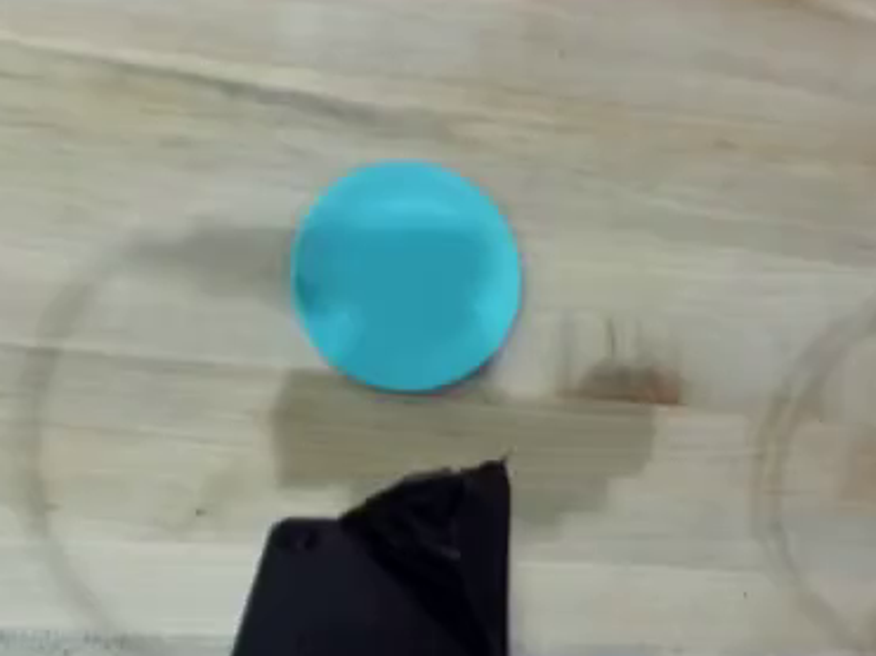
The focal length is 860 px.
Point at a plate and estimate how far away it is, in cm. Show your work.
Location: (404, 277)
Edge pixels: (291, 277), (523, 277)
Size in the image = 523 - 291 = 232 px
True size ≈ 11.6 cm
Depth = focal length · true size / size in the image = 860 · 11.6 / 232 = 43.0 cm
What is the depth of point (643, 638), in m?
0.49
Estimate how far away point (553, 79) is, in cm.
44.8
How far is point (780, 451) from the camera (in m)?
0.49
